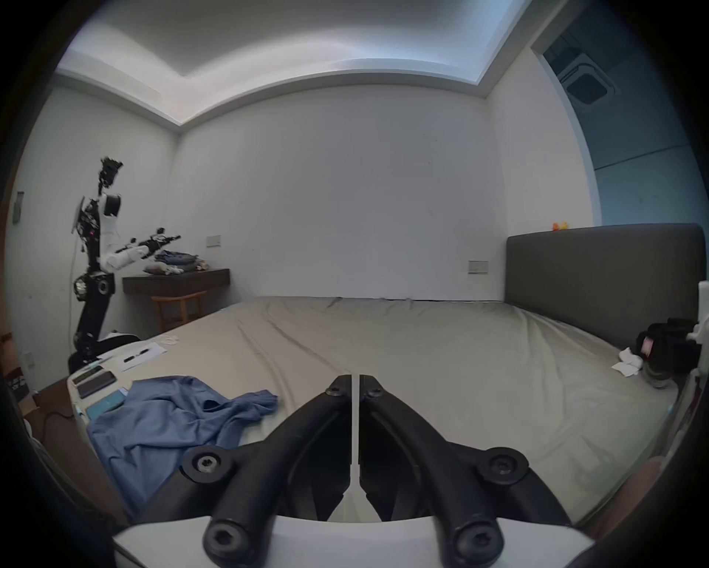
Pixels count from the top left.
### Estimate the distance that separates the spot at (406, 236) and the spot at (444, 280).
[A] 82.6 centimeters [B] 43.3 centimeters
[B]

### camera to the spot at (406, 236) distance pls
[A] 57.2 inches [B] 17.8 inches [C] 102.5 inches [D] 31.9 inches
[A]

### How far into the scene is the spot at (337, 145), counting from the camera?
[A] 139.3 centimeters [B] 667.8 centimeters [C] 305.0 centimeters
[A]

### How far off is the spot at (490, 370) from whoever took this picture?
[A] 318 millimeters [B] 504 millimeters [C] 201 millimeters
[B]

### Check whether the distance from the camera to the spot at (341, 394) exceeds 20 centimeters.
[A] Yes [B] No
[B]

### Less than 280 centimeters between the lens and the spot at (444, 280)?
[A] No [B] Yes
[B]

